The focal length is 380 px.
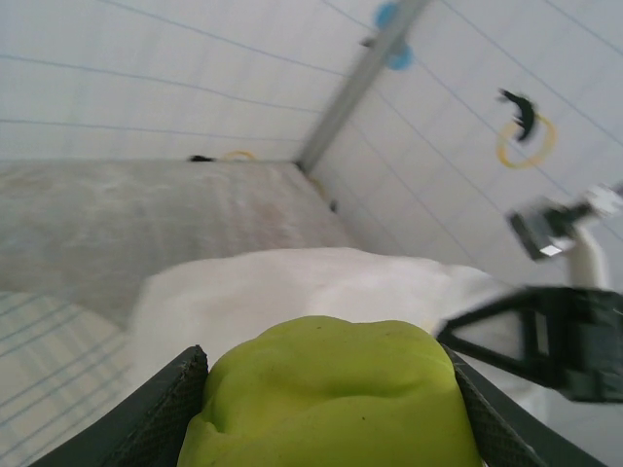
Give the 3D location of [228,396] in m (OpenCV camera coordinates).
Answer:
(-0.018, 0.035, 0.082)

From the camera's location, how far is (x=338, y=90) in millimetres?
718

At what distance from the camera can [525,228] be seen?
27.2 cm

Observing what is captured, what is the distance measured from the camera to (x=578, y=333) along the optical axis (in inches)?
8.81

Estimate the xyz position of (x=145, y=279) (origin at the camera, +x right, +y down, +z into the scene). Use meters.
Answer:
(-0.182, 0.049, 0.418)

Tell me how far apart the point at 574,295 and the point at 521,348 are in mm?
51

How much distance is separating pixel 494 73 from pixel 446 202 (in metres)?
0.21

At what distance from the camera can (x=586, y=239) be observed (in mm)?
252

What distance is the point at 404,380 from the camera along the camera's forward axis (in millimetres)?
79

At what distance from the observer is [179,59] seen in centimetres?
48.0

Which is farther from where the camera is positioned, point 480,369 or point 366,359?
point 480,369

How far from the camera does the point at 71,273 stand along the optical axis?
1.242 ft

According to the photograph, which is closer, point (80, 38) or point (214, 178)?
point (80, 38)

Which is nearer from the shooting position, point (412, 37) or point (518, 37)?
point (518, 37)

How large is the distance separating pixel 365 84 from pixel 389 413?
27.68 inches

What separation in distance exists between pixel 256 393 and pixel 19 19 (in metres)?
0.45

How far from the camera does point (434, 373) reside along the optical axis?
0.262ft
